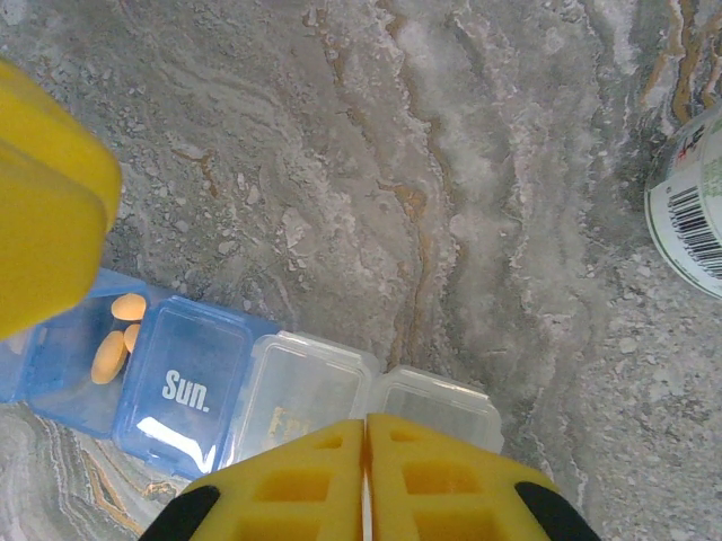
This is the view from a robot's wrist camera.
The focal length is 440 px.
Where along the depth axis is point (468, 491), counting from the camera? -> 7 cm.
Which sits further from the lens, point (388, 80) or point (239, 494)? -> Point (388, 80).
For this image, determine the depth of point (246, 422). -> 10 cm.
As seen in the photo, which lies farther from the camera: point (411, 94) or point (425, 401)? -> Point (411, 94).
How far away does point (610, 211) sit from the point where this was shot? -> 11 cm.
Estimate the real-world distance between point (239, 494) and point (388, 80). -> 11 cm.
